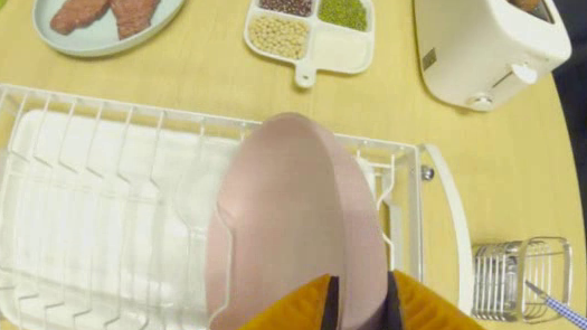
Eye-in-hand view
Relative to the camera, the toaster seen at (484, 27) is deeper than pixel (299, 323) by 191 mm.
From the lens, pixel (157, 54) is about 384 mm away.
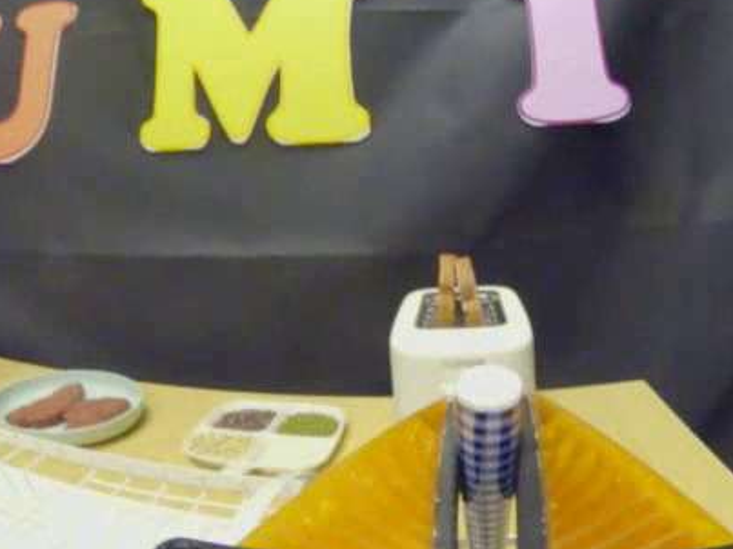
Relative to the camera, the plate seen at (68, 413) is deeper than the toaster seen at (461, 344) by 172 mm.
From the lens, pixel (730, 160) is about 719 mm away.
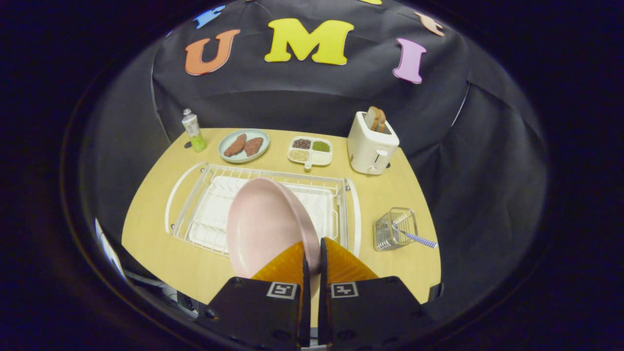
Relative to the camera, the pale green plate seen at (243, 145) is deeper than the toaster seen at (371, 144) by 138 mm.
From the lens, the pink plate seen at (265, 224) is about 210 mm away.
